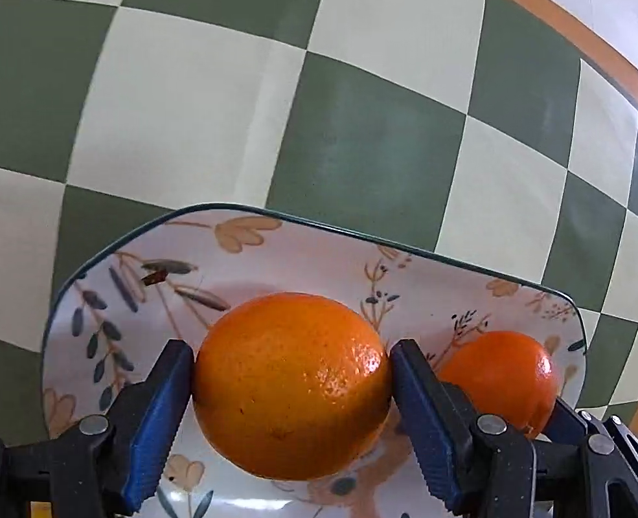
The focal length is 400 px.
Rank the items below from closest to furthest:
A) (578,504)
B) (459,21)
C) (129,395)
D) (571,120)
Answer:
(578,504)
(129,395)
(459,21)
(571,120)

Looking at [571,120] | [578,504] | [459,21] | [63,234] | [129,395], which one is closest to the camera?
[578,504]

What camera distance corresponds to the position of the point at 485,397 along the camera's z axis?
13.7cm

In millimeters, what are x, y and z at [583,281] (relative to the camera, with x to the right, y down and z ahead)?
(172, 16, 216)

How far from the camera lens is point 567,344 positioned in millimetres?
189

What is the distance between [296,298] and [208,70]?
0.094 meters

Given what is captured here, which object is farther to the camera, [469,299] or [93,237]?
[469,299]

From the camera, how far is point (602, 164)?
203 millimetres

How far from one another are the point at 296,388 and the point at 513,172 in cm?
15.5

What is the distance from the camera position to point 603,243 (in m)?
0.216

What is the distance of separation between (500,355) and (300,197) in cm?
10.2

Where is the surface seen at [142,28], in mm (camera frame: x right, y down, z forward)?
(-68, -90, 126)

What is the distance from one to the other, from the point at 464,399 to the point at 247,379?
0.057 metres

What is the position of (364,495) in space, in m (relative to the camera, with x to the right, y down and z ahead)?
(0.027, 0.128, 0.187)

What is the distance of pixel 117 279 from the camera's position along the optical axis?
0.405ft

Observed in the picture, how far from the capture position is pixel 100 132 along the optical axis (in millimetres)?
130

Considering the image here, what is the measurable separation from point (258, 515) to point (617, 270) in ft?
0.909

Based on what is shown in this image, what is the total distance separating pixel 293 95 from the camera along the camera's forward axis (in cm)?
14.8

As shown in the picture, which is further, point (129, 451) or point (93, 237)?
point (93, 237)

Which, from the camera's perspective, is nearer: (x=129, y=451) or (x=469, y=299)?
(x=129, y=451)

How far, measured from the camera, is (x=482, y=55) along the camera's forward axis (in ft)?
0.545

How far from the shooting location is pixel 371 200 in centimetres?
16.5
